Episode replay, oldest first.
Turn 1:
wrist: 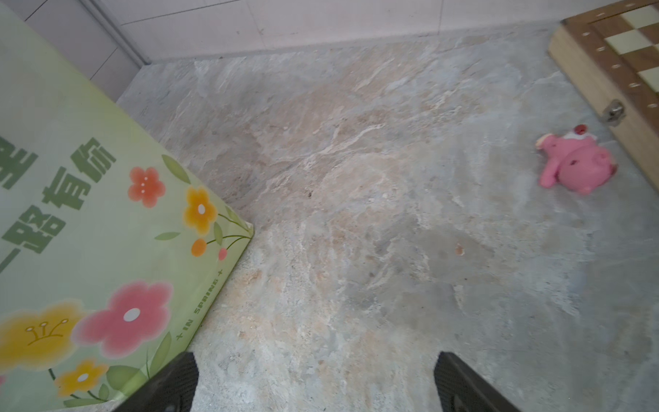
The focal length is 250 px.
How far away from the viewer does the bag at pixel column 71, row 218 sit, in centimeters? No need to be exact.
Roughly 15 cm.

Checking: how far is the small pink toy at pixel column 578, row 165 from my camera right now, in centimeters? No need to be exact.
Roughly 23 cm.

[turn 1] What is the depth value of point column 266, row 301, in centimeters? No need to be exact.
Roughly 27 cm.

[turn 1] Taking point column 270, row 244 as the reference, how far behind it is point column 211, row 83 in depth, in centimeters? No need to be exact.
Roughly 21 cm.

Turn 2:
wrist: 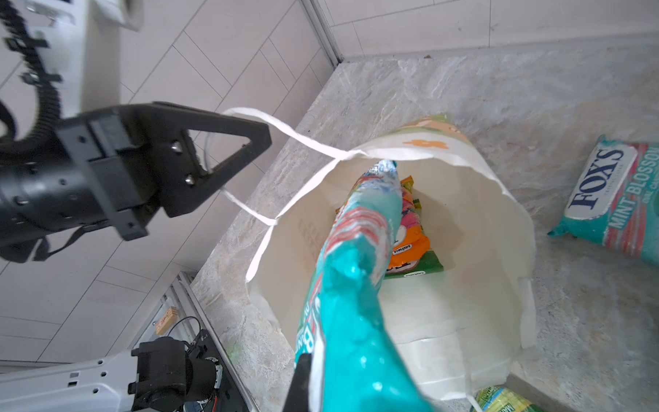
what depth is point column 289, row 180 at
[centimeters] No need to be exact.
Roughly 60 cm.

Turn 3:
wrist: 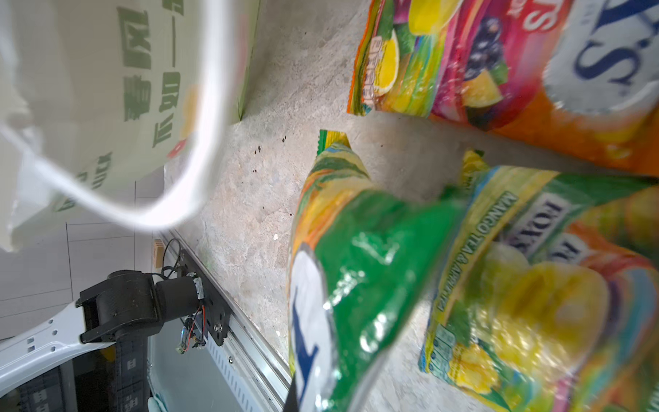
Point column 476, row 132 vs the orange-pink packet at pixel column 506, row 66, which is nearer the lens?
The orange-pink packet at pixel column 506, row 66.

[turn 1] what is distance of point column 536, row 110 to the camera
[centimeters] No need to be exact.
Roughly 30 cm.

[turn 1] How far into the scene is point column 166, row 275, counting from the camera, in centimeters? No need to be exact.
Roughly 21 cm.

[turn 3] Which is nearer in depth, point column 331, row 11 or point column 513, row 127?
Point column 513, row 127.

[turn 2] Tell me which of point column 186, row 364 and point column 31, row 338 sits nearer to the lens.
Point column 186, row 364.

